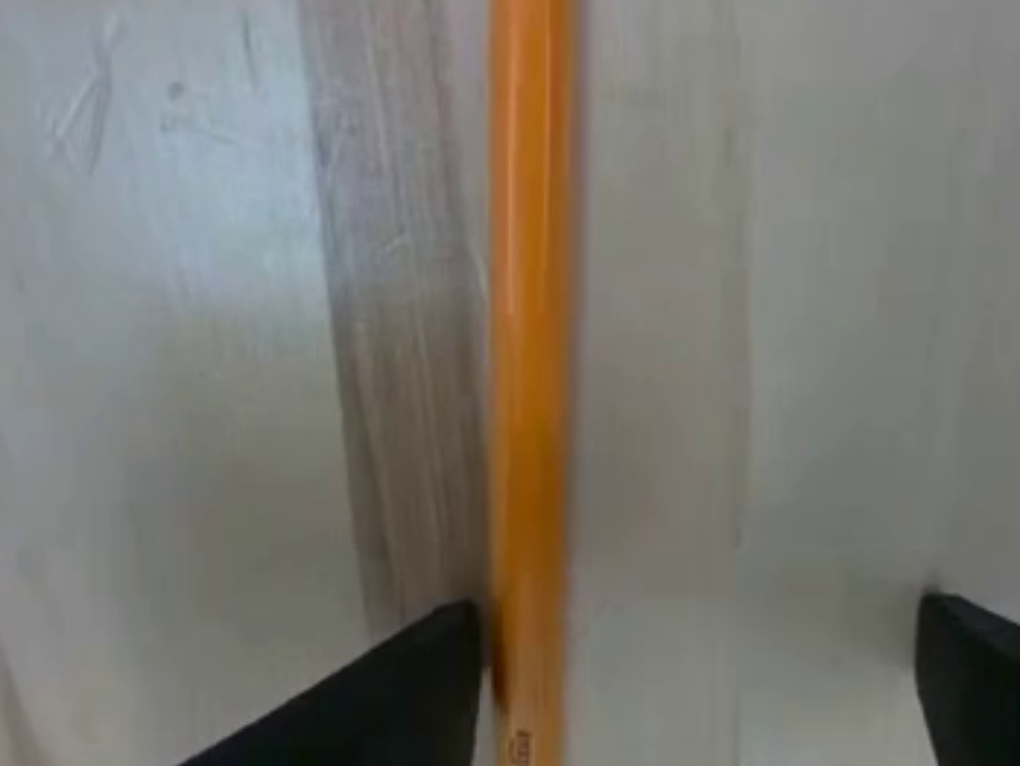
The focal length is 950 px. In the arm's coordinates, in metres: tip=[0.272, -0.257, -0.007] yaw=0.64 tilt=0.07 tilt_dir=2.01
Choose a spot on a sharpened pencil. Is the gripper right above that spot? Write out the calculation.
Sharpened pencil: pixel (530, 469)
Where the gripper would land: (693, 642)
Error right in the picture ≈ -0.018 m
Error up in the picture ≈ 0.022 m
Picture right, in the arm's axes = (cos(yaw), sin(yaw)) = (cos(0.64), sin(0.64)) = (0.802, 0.597)
Picture up, in the arm's axes = (-sin(yaw), cos(yaw)) = (-0.597, 0.802)
Move = error right · picture right + error up · picture up = -0.018 · (0.802, 0.597) + 0.022 · (-0.597, 0.802) = (-0.028, 0.007) m
Target = tip + move = (0.272, -0.257) + (-0.028, 0.007) = (0.244, -0.250) m
Distance to move = √((-0.028)² + 0.007²) = 0.029 m
Lined up (within 0.02 m)? 0.029 ≥ 0.02, so no
